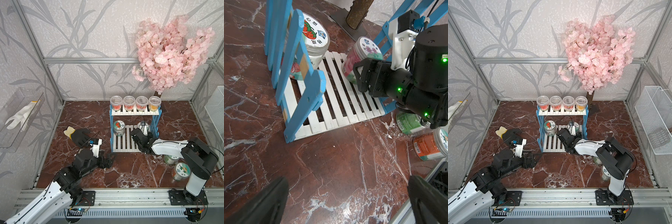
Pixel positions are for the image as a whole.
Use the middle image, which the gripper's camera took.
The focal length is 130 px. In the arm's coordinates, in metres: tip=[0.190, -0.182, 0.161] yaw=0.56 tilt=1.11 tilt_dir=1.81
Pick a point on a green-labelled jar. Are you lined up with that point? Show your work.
Green-labelled jar: pixel (408, 122)
Spot straight below the gripper: (297, 187)
Gap right in the image ≈ 0.296 m
Gap up in the image ≈ 0.173 m
Image right, in the arm's axes = (cos(yaw), sin(yaw)) = (cos(0.56), sin(0.56)) = (0.847, 0.531)
Image up, in the arm's axes = (-sin(yaw), cos(yaw)) = (-0.531, 0.847)
Move = gap right × image right + gap up × image up = 0.296 × (0.847, 0.531) + 0.173 × (-0.531, 0.847) = (0.159, 0.304) m
Goal = tip + move = (0.190, -0.182) + (0.159, 0.304) = (0.349, 0.122) m
Length of the move = √(0.159² + 0.304²) = 0.343 m
Lined up (within 0.02 m)? 0.343 ≥ 0.02, so no
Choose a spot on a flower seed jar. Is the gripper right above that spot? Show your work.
Flower seed jar: pixel (370, 50)
Spot straight below the gripper: (297, 187)
Gap right in the image ≈ 0.096 m
Gap up in the image ≈ 0.280 m
Image right, in the arm's axes = (cos(yaw), sin(yaw)) = (cos(0.56), sin(0.56)) = (0.847, 0.531)
Image up, in the arm's axes = (-sin(yaw), cos(yaw)) = (-0.531, 0.847)
Move = gap right × image right + gap up × image up = 0.096 × (0.847, 0.531) + 0.280 × (-0.531, 0.847) = (-0.067, 0.288) m
Goal = tip + move = (0.190, -0.182) + (-0.067, 0.288) = (0.123, 0.106) m
Length of the move = √((-0.067)² + 0.288²) = 0.296 m
Lined up (within 0.02 m)? 0.296 ≥ 0.02, so no
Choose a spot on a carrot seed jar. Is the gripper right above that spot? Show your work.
Carrot seed jar: pixel (428, 147)
Spot straight below the gripper: (297, 187)
Gap right in the image ≈ 0.362 m
Gap up in the image ≈ 0.106 m
Image right, in the arm's axes = (cos(yaw), sin(yaw)) = (cos(0.56), sin(0.56)) = (0.847, 0.531)
Image up, in the arm's axes = (-sin(yaw), cos(yaw)) = (-0.531, 0.847)
Move = gap right × image right + gap up × image up = 0.362 × (0.847, 0.531) + 0.106 × (-0.531, 0.847) = (0.250, 0.282) m
Goal = tip + move = (0.190, -0.182) + (0.250, 0.282) = (0.440, 0.100) m
Length of the move = √(0.250² + 0.282²) = 0.377 m
Lined up (within 0.02 m)? 0.377 ≥ 0.02, so no
